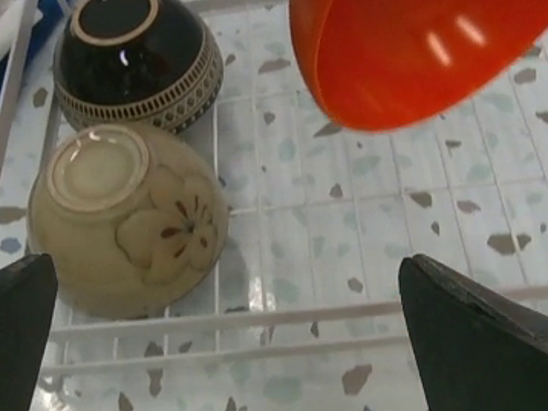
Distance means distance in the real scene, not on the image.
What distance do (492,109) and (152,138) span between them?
24.0 centimetres

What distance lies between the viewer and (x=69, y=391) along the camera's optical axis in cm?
34.2

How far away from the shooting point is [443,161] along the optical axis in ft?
1.316

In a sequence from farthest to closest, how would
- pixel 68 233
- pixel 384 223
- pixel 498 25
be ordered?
pixel 384 223
pixel 68 233
pixel 498 25

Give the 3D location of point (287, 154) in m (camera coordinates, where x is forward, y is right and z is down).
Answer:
(0.416, 0.008, -0.035)

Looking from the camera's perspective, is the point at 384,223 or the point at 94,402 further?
the point at 384,223

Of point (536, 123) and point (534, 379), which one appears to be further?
point (536, 123)

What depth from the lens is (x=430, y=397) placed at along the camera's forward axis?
132mm

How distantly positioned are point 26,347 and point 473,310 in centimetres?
9.1

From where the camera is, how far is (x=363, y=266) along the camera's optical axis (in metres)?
0.368

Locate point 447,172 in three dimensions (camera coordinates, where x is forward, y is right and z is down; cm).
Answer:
(39.7, 11.1, -2.1)

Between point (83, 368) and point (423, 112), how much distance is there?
0.797 feet

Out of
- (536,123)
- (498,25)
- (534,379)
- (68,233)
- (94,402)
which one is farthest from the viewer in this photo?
(536,123)

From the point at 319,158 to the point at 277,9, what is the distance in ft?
0.501

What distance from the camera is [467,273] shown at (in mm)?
360

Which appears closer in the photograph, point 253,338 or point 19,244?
point 253,338

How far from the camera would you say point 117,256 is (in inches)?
11.15

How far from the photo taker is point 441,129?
1.359 ft

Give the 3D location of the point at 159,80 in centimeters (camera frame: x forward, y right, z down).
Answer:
(34.7, -6.7, -7.3)

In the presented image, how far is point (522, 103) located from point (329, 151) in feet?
0.443

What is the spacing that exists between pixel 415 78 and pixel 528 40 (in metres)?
0.044

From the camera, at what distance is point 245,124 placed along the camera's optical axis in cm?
43.2

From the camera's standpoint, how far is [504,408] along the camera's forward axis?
9.7cm
